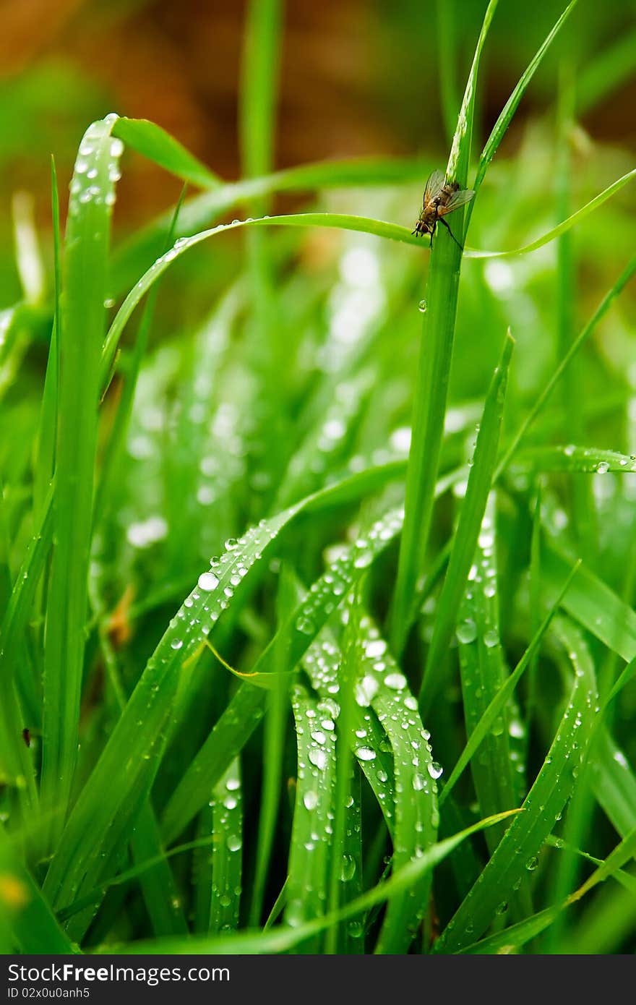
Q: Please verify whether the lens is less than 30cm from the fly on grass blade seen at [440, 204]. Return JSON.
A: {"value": true}
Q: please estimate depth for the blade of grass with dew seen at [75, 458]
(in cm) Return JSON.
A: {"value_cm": 9.9}
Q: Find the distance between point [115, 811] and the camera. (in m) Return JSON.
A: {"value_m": 0.102}
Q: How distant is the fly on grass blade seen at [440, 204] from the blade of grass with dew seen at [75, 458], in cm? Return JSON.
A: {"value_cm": 4.6}
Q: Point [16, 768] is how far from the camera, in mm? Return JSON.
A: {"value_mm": 101}
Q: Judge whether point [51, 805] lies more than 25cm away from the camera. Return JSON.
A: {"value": false}
